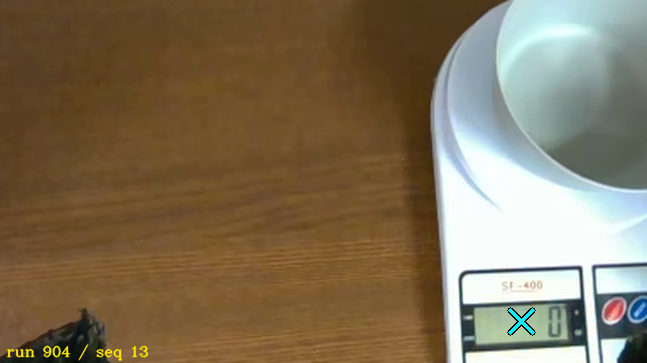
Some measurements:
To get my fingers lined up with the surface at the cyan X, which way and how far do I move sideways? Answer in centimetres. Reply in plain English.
Relative to the jaws, the side-to-side position of the surface at the cyan X is 8.0 centimetres to the right.
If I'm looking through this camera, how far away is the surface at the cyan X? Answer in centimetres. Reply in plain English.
The distance from the camera to the surface at the cyan X is 28.8 centimetres.
